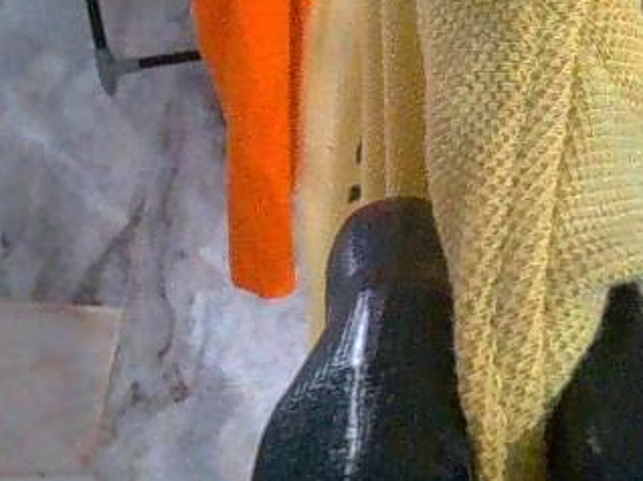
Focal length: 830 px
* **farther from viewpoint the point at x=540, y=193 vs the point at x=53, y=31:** the point at x=53, y=31
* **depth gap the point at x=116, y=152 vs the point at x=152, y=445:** 206 millimetres
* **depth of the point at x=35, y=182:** 1036 millimetres
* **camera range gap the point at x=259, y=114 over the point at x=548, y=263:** 640 millimetres
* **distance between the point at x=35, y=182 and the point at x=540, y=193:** 1042 millimetres
